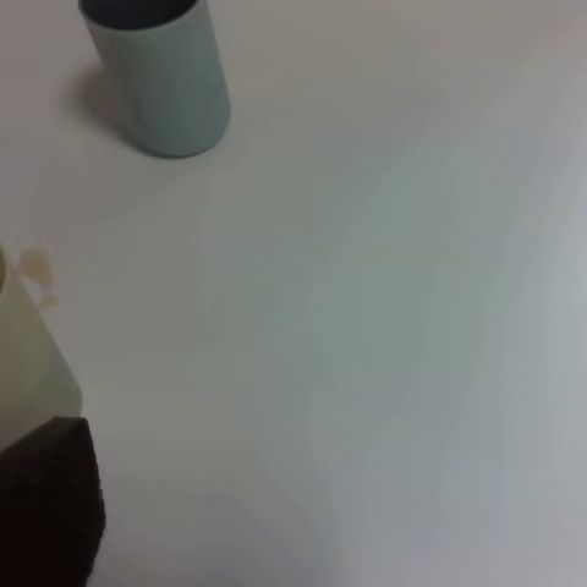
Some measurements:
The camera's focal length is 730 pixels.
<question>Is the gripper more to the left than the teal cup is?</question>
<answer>nope</answer>
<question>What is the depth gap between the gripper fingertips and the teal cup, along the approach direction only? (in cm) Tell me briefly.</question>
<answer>Estimated 32.3 centimeters.</answer>
